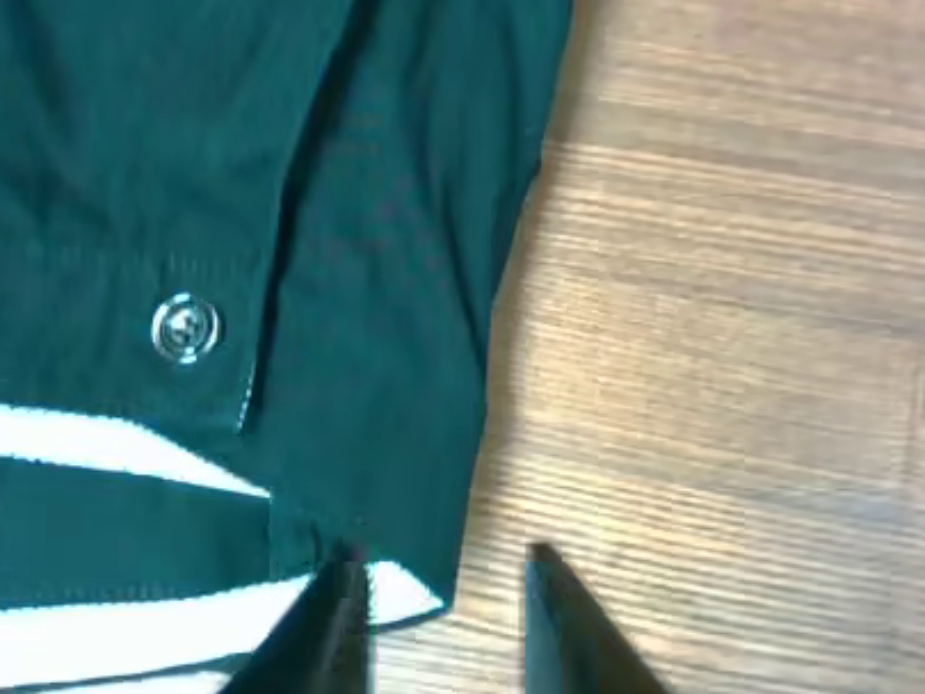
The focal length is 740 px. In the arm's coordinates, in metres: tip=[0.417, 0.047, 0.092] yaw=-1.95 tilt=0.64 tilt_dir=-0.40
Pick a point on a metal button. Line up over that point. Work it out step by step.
Metal button: at (186, 318)
Going straight down, the gripper lands at: (443, 527)
Error right in the image: about -0.056 m
Error up in the image: about 0.044 m
Image right, in the arm's axes = (cos(yaw), sin(yaw)) = (cos(-1.95), sin(-1.95)) = (-0.370, -0.929)
Image up, in the arm's axes = (-sin(yaw), cos(yaw)) = (0.929, -0.370)
Move = error right * image right + error up * image up = -0.056 * (-0.370, -0.929) + 0.044 * (0.929, -0.370) = (0.062, 0.036) m
Target = tip + move = (0.417, 0.047) + (0.062, 0.036) = (0.479, 0.083) m
Length of the move = sqrt(0.062^2 + 0.036^2) = 0.072 m
Already lined up (within 0.02 m)? 0.072 >= 0.02, so no
